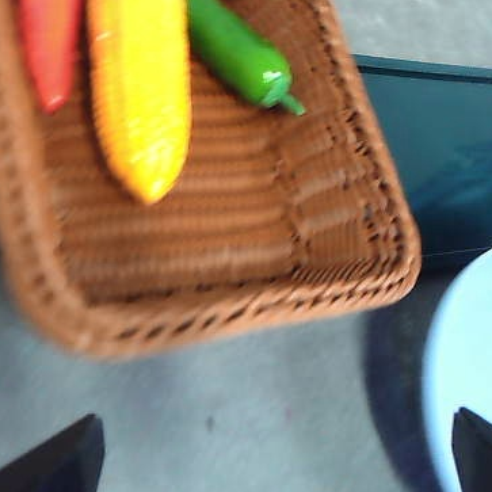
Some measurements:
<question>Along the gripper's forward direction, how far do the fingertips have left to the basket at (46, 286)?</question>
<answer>Roughly 4.1 inches</answer>
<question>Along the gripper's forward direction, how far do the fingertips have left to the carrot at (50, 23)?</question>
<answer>Roughly 8.5 inches</answer>
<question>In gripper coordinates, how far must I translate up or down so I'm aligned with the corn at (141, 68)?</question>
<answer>2.5 inches up</answer>
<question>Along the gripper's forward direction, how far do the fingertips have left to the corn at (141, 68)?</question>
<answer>Roughly 7.9 inches</answer>
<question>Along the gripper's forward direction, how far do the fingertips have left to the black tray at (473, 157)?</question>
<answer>Roughly 14.5 inches</answer>
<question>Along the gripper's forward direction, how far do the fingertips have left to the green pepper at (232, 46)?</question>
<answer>Roughly 10.3 inches</answer>
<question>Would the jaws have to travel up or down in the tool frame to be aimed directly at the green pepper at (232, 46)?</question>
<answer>Up</answer>
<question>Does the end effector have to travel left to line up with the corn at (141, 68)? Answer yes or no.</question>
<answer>Yes</answer>
